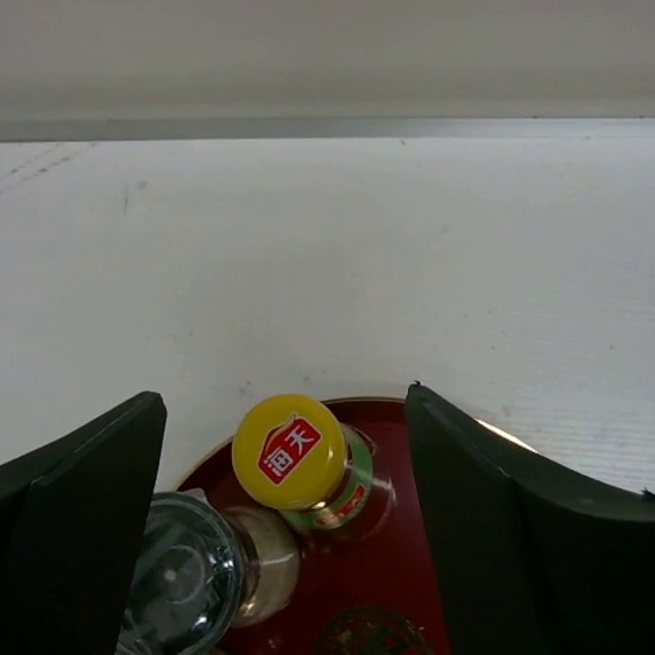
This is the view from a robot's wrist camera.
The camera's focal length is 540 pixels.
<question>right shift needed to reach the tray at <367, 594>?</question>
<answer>yes</answer>
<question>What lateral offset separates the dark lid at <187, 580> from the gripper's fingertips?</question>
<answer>0.04m to the left</answer>
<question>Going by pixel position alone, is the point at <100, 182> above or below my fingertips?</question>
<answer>above</answer>
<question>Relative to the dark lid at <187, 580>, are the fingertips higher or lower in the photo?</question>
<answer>higher</answer>
